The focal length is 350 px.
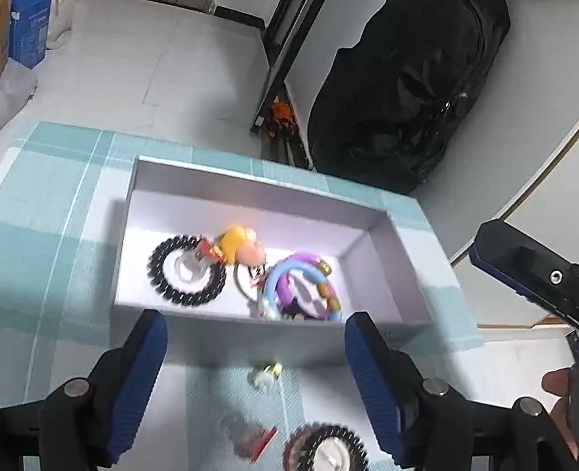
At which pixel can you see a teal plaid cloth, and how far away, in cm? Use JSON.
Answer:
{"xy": [40, 243], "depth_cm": 17.8}

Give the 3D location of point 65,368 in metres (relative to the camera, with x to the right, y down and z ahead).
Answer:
(-0.114, 0.070, 0.144)

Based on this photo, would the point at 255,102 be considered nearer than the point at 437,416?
No

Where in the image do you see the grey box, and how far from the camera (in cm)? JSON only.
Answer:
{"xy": [198, 186], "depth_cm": 20.6}

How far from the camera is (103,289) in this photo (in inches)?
7.24

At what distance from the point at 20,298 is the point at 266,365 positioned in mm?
150

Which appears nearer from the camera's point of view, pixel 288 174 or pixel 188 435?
pixel 188 435

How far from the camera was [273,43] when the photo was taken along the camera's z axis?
1865 mm

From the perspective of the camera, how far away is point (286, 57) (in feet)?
3.099

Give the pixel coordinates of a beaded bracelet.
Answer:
(325, 463)

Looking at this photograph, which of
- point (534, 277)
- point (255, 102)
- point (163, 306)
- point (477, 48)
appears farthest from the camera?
point (255, 102)

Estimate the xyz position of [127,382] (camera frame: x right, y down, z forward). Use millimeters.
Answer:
(-39, 37, 74)

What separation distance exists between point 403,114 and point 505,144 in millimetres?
166

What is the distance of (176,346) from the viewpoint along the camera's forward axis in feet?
0.515

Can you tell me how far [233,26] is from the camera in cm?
198.1

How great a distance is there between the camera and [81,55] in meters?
1.076

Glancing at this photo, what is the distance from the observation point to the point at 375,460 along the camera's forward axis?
186 mm

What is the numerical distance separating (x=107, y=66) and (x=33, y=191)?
120.5 centimetres

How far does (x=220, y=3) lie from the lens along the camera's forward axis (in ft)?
6.422

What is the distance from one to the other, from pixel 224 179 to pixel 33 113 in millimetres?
974

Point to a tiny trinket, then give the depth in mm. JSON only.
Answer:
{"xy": [266, 372], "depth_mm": 188}
